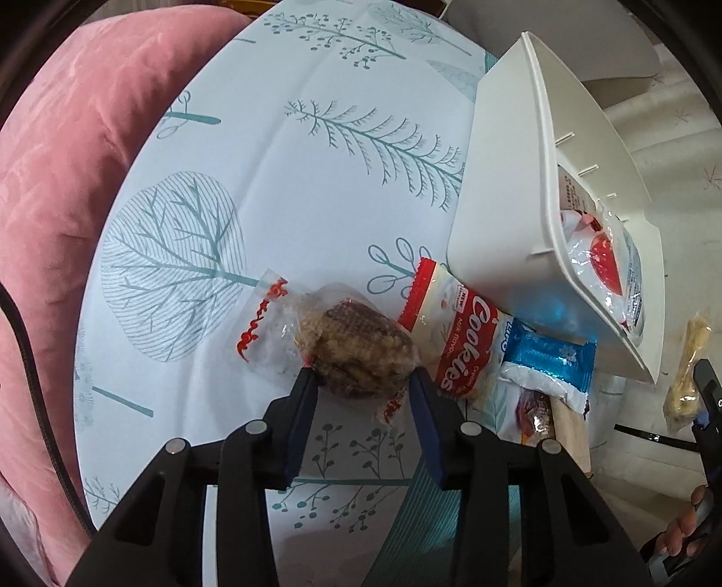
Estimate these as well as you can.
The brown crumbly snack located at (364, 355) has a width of 3.8 cm.
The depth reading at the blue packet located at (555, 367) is 14.6 cm.
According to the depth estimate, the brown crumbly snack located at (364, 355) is 11.1 cm from the camera.
